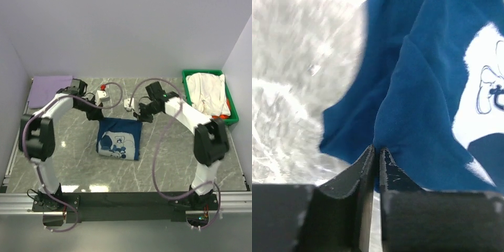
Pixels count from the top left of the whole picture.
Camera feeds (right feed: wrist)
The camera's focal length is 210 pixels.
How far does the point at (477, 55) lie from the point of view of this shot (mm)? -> 253 mm
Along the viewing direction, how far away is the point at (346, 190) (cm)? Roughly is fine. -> 7 cm
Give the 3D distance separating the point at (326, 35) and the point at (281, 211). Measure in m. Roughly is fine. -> 0.24 m
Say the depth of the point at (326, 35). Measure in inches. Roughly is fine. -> 9 in
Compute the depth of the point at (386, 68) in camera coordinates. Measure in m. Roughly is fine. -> 0.24 m
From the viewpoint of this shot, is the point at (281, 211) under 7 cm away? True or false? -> true
